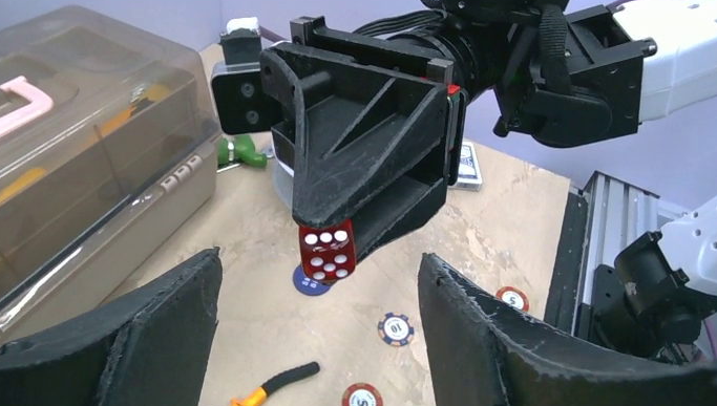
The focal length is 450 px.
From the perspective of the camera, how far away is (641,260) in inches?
17.82

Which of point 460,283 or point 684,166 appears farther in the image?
point 684,166

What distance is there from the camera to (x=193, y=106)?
0.460 metres

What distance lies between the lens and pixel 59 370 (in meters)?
0.061

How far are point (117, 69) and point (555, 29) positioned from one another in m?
0.381

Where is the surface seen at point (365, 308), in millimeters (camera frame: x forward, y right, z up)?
(520, 8, -121)

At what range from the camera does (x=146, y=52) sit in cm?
44.3

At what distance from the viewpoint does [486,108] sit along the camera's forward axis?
0.740 meters

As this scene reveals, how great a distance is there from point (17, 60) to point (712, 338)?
0.802 metres

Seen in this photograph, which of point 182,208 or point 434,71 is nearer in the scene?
point 434,71

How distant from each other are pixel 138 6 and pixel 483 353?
2.489ft

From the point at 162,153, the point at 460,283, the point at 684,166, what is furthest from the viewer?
the point at 684,166

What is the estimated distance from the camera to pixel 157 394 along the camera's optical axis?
0.095 meters

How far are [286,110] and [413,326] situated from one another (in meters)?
0.359

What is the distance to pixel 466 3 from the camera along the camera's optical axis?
230mm

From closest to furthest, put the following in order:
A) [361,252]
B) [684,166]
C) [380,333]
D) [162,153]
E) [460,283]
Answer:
[460,283] → [361,252] → [162,153] → [380,333] → [684,166]

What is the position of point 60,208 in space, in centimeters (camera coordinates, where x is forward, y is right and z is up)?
(36.2, -24.6, -0.4)

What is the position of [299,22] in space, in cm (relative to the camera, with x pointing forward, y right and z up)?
(21.8, -2.9, 8.9)

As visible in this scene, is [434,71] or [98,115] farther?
[98,115]

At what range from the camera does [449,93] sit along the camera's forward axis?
18.4 cm

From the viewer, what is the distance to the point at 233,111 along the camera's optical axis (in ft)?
0.870

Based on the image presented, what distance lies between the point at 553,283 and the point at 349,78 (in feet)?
1.604

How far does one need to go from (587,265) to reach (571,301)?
67mm
